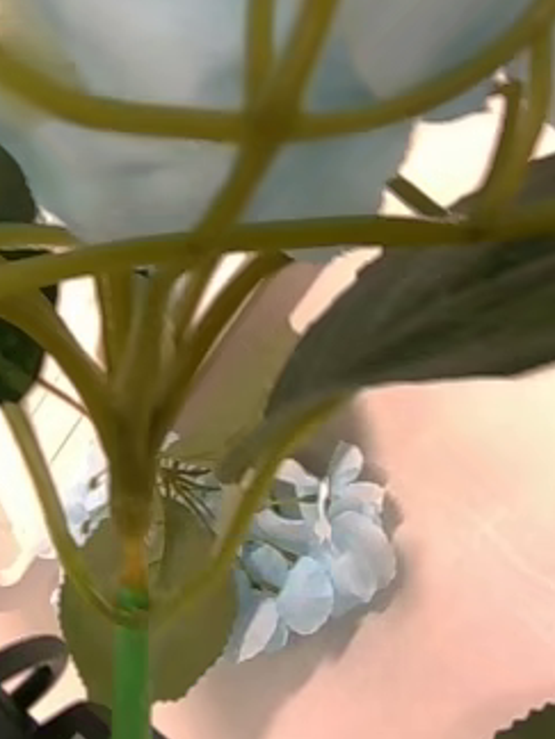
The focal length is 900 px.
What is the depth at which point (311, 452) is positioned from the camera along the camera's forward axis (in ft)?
1.527

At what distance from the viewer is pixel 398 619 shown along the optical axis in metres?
0.408

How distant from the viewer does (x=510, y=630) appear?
1.239ft

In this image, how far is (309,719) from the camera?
41.8 cm

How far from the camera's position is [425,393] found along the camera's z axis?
1.439 ft

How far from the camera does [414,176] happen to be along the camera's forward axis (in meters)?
0.486

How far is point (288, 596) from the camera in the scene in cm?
41.6

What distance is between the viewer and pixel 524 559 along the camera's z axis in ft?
1.259
